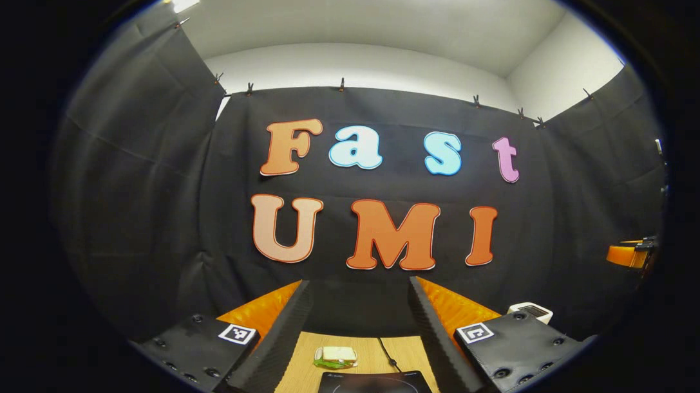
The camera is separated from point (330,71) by 177.8cm.
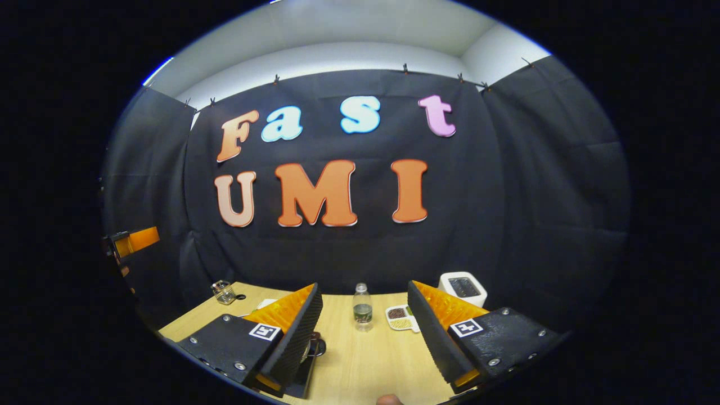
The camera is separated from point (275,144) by 71.1cm.
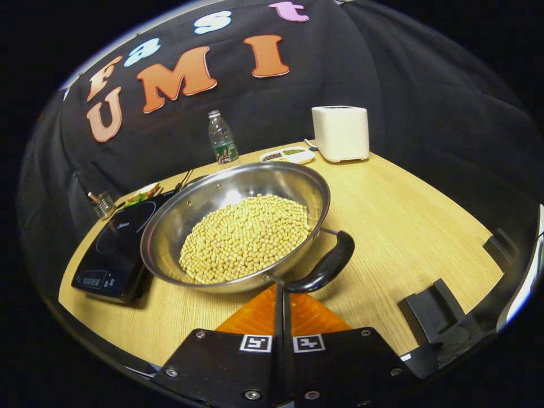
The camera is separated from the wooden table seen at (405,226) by 20.4cm.
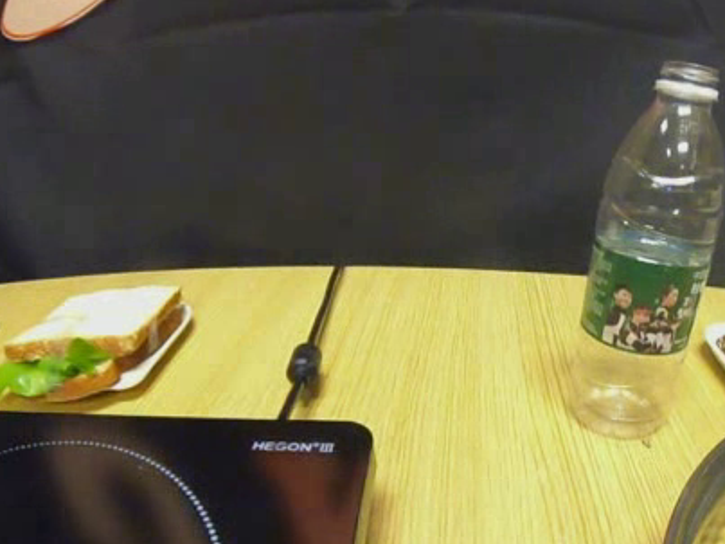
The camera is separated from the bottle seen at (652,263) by 25.8cm.
